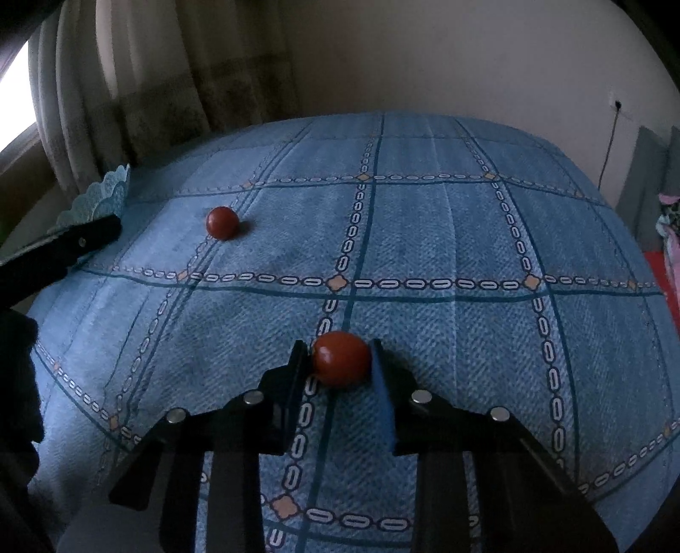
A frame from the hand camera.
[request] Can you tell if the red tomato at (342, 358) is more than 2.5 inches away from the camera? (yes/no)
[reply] yes
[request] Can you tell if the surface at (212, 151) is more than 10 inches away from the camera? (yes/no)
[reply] yes
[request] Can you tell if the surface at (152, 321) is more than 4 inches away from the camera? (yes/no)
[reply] yes
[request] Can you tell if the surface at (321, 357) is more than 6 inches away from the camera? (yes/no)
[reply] no
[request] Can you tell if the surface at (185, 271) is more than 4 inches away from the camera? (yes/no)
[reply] yes
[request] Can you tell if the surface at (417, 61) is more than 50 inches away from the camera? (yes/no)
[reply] no
